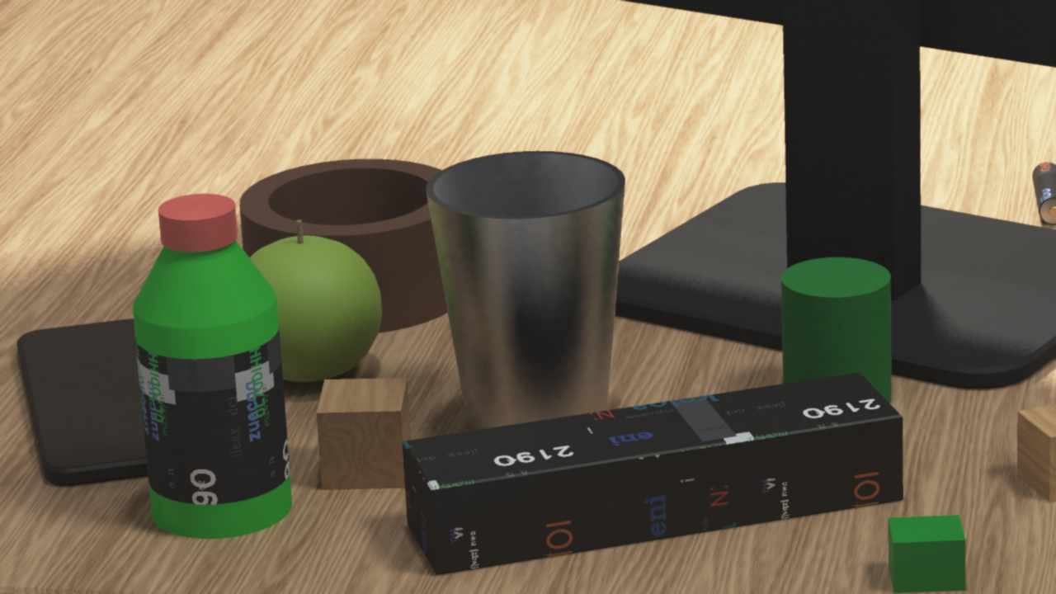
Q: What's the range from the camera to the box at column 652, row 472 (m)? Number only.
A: 1.35
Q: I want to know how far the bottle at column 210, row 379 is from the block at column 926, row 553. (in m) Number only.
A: 0.28
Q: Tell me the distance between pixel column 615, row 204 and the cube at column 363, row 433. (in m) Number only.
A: 0.14
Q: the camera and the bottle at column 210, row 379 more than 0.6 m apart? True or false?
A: true
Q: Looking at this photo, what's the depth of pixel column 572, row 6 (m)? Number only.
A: 2.03
